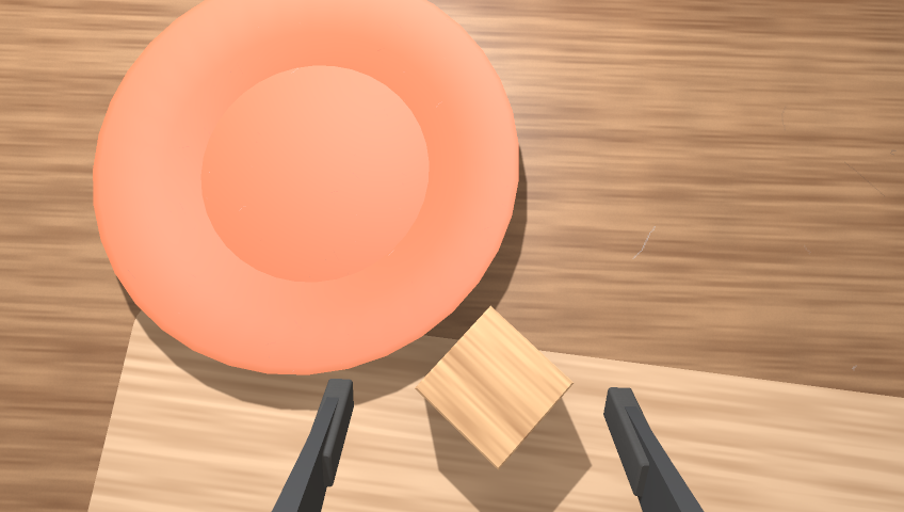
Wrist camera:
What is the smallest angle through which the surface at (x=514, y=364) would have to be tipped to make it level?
Approximately 0°.
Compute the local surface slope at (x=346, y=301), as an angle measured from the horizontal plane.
Approximately 22°.
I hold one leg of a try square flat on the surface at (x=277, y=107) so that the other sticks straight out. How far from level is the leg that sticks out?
Approximately 90°.
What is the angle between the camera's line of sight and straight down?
Approximately 11°.
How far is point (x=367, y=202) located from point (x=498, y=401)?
Approximately 4.5 inches.
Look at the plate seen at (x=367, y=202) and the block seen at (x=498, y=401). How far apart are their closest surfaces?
Approximately 0.4 inches.
